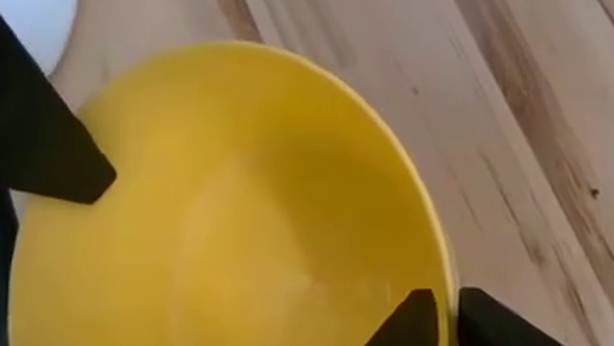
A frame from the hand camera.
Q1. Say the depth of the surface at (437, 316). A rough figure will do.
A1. approximately 9 centimeters

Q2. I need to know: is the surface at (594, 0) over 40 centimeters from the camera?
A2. no

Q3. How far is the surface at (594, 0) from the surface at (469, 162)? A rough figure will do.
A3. approximately 7 centimeters

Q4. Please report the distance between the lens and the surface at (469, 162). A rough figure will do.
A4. approximately 21 centimeters

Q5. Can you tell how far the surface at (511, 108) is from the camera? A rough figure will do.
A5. approximately 20 centimeters

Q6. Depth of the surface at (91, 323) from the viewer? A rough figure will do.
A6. approximately 15 centimeters

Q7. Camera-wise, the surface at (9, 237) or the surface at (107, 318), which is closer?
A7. the surface at (107, 318)

